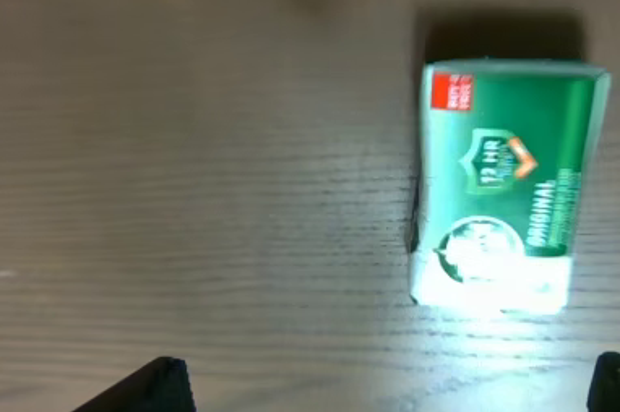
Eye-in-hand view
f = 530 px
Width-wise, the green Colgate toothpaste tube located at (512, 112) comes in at 51 millimetres.
